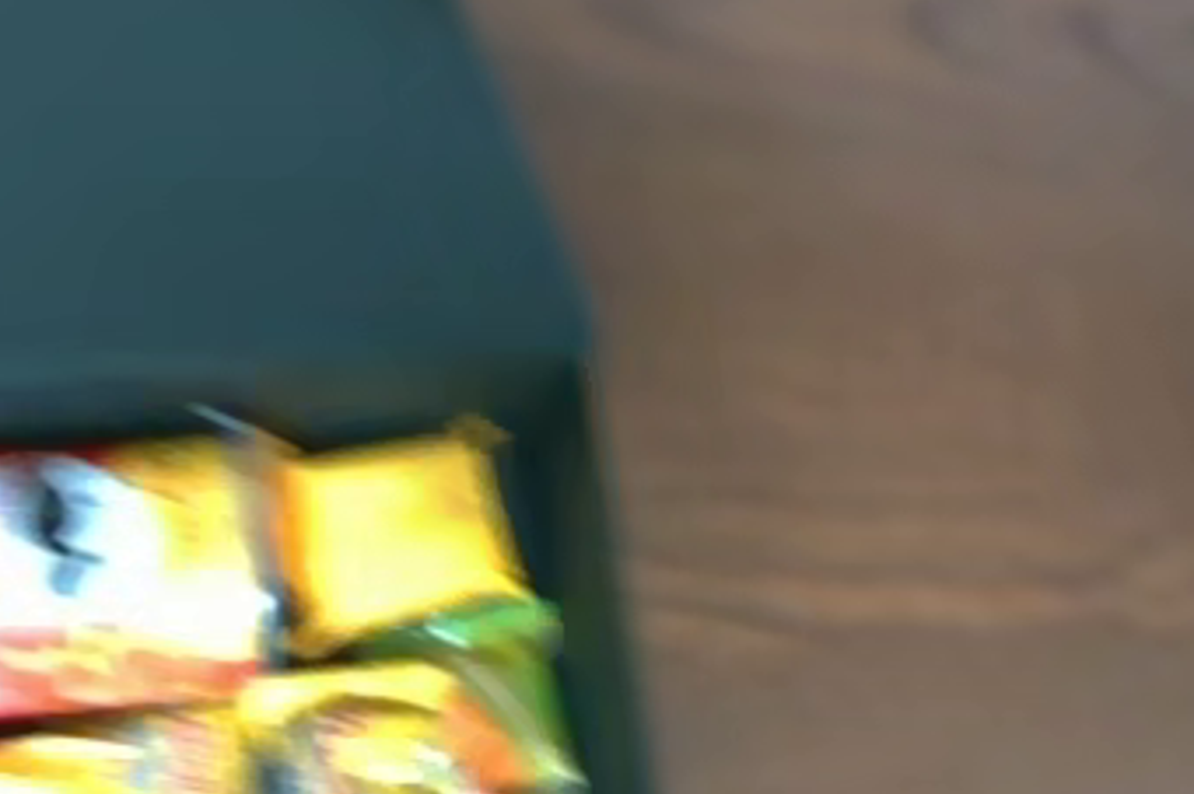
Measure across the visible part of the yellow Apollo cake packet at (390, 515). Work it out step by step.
Physical size ≈ 5.2 cm
Opposite edges: (374, 444), (413, 618)
Apparent size = √((413 − 374)² + (618 − 444)²) = 178 px
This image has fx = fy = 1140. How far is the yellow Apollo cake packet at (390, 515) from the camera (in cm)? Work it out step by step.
Distance = focal length × physical size / apparent size = 1140 × 5.2 / 178 = 33.3 cm
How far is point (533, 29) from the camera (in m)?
0.423
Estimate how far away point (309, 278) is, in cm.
29.8
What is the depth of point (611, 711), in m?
0.314
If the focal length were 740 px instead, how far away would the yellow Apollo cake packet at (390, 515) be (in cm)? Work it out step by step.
Distance = focal length × physical size / apparent size = 740 × 5.2 / 178 = 21.6 cm
